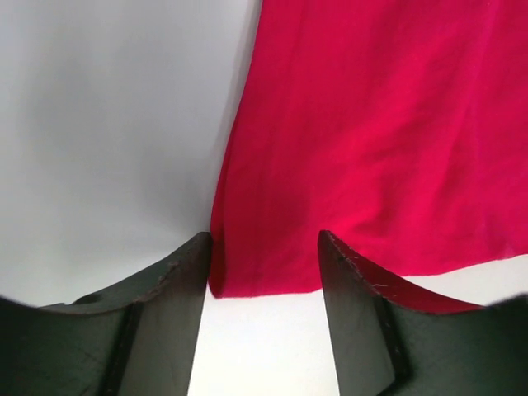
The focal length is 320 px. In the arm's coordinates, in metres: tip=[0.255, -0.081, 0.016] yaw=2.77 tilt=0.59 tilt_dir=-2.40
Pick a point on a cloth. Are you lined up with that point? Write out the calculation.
Cloth: at (380, 131)
Where the gripper would land: (262, 237)
Error right in the image: about 0.057 m
Error up in the image: about 0.047 m
Image right, in the arm's axes = (cos(yaw), sin(yaw)) = (cos(2.77), sin(2.77)) = (-0.932, 0.363)
Image up, in the arm's axes = (-sin(yaw), cos(yaw)) = (-0.363, -0.932)
Move = error right * image right + error up * image up = 0.057 * (-0.932, 0.363) + 0.047 * (-0.363, -0.932) = (-0.070, -0.023) m
Goal = tip + move = (0.255, -0.081) + (-0.070, -0.023) = (0.185, -0.104) m
Distance to move = sqrt((-0.070)^2 + (-0.023)^2) = 0.074 m
Lined up (within 0.02 m)? 0.074 >= 0.02, so no
